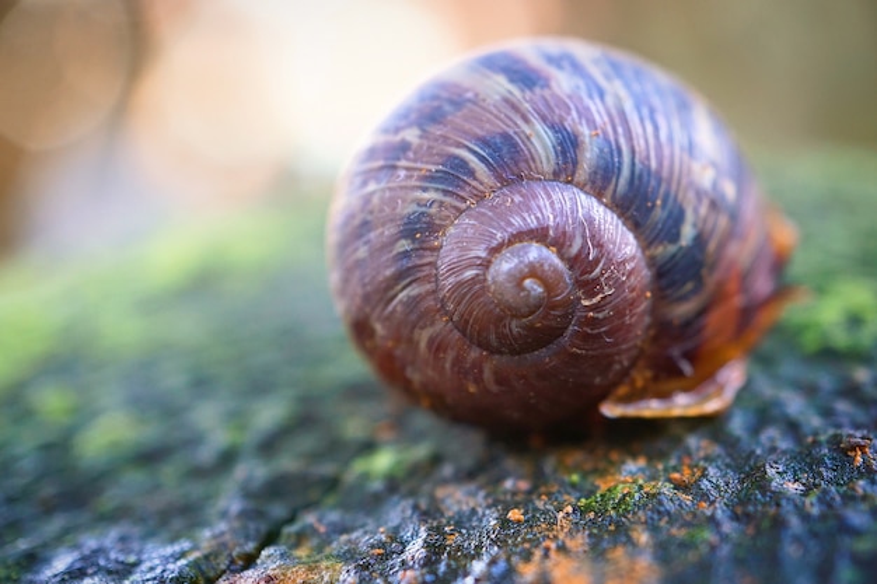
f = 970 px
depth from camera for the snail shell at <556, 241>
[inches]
~2.4 in
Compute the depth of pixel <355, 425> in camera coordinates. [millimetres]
~80 mm
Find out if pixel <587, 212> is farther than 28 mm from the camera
yes
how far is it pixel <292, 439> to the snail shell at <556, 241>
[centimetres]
~3.0 cm
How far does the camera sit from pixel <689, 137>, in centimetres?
~6.8 cm
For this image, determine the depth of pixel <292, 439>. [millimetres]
~79 mm
